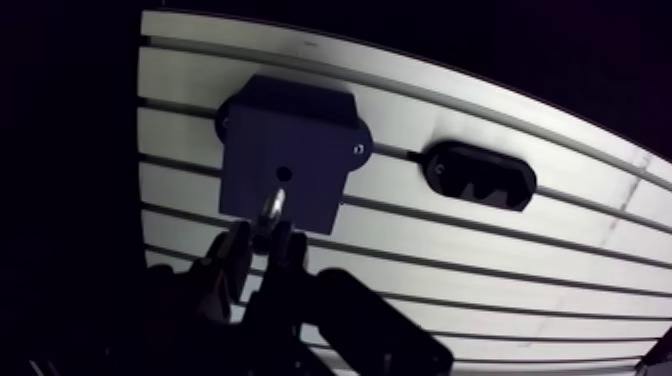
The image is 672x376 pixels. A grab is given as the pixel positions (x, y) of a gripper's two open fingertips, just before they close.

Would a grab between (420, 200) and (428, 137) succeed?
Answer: No

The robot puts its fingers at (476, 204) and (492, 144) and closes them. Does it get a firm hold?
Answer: Yes

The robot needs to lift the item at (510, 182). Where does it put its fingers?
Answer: [[469, 211], [499, 137]]

